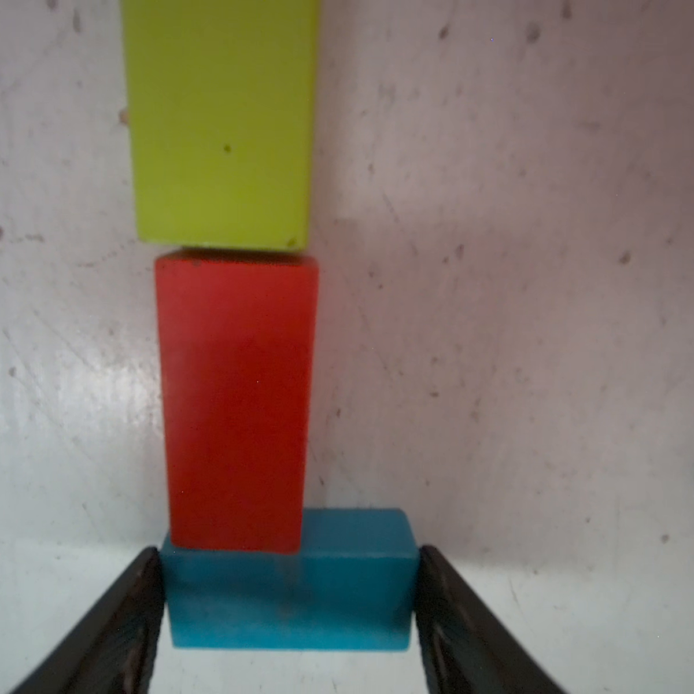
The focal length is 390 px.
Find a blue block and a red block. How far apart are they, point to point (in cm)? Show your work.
Blue block: at (289, 594), depth ≈ 9.2 cm
Red block: at (237, 403), depth ≈ 7.9 cm
Gap in the image plane ≈ 4.5 cm
Depth gap = 9.2 - 7.9 = 1.3 cm
Straight-line distance = √(gap in the image plane² + depth gap²) = √(4.5² + 1.3²) = 4.7 cm
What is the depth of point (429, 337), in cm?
8.7
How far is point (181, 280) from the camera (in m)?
0.072
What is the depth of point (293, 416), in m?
0.079
